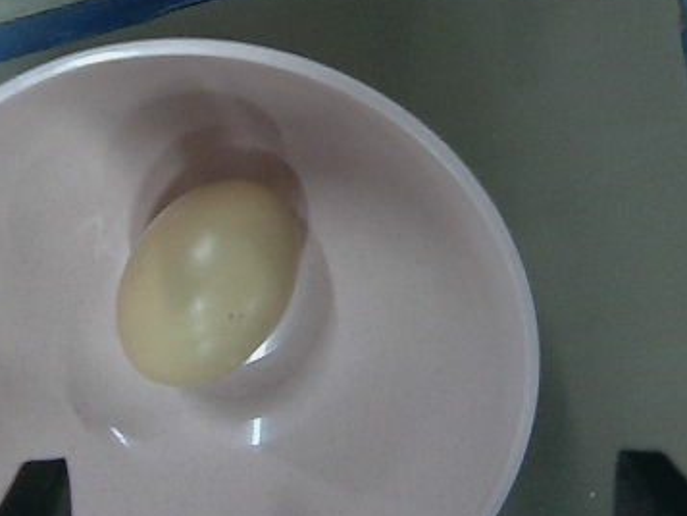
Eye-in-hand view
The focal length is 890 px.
[INFO] gripper tip distance to the egg at (208,280): 3in.
